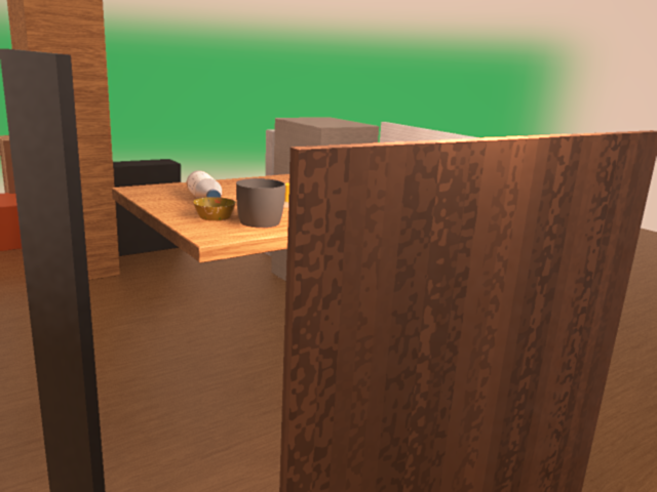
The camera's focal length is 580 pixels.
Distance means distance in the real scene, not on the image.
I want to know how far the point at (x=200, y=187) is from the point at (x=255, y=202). 21.6 centimeters
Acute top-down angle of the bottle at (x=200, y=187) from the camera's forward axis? 26°
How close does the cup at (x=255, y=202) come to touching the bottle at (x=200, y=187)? 8.7 centimeters
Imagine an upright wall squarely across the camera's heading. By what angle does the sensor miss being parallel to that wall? 18°
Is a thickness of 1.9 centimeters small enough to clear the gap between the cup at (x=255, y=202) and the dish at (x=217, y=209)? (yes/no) No
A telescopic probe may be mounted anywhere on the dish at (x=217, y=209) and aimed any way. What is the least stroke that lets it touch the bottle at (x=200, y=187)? 1.7 centimeters
